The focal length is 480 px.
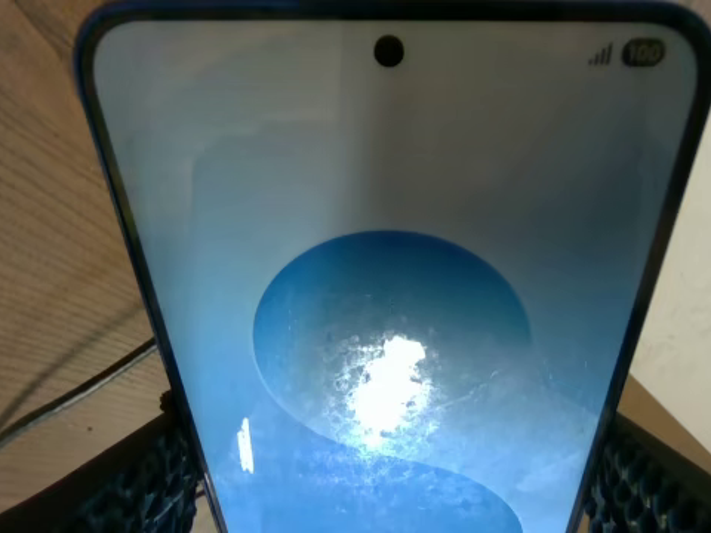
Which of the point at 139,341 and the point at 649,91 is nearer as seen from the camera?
the point at 649,91

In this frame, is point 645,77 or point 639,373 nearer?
point 645,77

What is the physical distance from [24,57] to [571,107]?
121mm

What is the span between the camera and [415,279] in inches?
2.95

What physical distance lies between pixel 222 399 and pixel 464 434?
45 mm

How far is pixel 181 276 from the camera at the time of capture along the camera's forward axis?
0.08 metres

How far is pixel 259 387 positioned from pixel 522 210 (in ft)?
0.18

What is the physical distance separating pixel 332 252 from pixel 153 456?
48 mm

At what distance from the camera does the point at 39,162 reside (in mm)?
136

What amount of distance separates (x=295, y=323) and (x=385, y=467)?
36 millimetres

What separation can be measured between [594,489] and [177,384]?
83 millimetres

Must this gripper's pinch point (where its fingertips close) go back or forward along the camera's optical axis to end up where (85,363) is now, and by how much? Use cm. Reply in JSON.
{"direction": "forward", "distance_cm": 11.1}

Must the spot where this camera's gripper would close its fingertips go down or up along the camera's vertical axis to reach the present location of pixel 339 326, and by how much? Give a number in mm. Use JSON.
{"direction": "up", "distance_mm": 24}

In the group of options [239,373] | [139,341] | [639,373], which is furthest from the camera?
[639,373]

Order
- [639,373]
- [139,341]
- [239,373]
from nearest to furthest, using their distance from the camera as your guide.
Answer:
[239,373] → [139,341] → [639,373]

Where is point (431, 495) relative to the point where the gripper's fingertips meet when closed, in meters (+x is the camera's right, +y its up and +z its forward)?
(0.008, -0.013, 0.001)

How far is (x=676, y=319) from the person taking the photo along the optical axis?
638 mm

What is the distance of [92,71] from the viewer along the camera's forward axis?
6.6cm

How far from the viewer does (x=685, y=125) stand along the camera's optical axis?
0.192ft

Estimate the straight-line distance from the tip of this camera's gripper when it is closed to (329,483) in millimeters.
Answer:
16

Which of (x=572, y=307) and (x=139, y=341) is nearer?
(x=572, y=307)

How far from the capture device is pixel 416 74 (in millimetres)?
61

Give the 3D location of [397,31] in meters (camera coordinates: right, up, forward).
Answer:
(0.005, 0.029, 0.059)

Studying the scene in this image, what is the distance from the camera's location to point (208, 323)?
3.24 inches

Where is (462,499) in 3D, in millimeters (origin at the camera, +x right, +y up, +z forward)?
(22, -48, 96)

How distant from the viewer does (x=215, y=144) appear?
6.8 cm

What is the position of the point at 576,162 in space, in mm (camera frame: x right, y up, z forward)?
(30, 14, 64)
